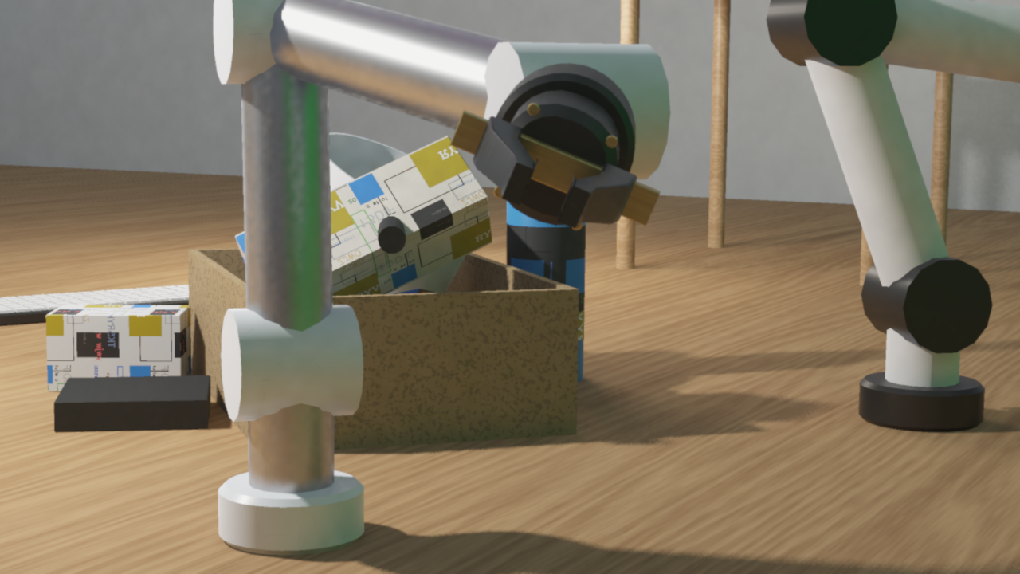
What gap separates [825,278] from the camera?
248.5 centimetres

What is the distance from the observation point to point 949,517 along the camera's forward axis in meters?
1.141

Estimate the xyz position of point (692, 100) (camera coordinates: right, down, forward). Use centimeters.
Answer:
(44.0, -45.0, 410.6)

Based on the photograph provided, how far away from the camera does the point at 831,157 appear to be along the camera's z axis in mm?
3958

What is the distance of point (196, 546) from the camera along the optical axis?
3.454 feet

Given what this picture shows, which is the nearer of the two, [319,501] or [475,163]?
[475,163]

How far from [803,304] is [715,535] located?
3.742 ft

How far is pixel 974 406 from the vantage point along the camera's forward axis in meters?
1.422

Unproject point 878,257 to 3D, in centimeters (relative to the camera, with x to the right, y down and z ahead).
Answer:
(31.0, -2.5, 142.9)

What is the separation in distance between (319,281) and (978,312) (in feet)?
2.064

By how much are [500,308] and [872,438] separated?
1.064 feet

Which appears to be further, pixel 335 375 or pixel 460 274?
pixel 460 274

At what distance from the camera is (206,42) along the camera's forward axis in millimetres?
4770

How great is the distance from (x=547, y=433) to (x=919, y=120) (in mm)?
2675

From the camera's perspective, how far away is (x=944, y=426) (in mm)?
1411

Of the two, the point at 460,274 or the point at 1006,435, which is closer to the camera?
the point at 1006,435

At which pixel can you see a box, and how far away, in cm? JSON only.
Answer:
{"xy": [133, 403], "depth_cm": 138.4}

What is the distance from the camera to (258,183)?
103.5cm
